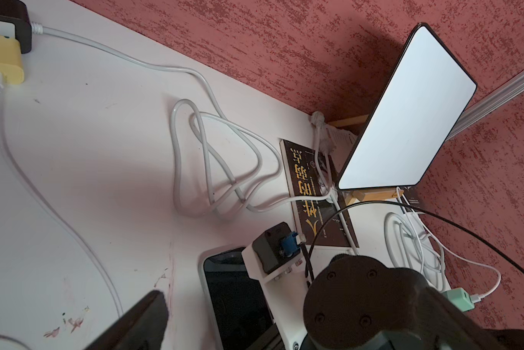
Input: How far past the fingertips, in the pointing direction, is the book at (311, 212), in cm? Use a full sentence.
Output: Looking down the gripper's axis, the fingertips are behind the book at (311, 212) by 31.2 cm.
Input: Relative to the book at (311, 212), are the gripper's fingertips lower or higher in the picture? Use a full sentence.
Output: The gripper's fingertips are lower in the picture.
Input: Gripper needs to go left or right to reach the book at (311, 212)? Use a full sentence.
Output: For alignment with the book at (311, 212), the direction of travel is right.
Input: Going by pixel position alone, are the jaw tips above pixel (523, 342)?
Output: Yes.
